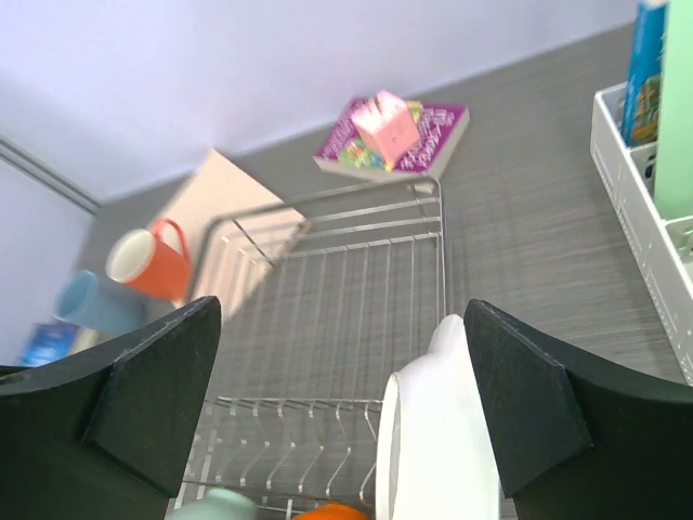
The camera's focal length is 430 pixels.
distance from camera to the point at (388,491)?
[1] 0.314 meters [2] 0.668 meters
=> [1] 0.314 meters
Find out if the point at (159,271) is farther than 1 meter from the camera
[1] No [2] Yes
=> [1] No
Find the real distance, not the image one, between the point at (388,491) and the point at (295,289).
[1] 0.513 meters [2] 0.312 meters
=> [2] 0.312 meters
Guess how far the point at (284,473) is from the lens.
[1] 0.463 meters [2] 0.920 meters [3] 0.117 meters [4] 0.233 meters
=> [1] 0.463 meters
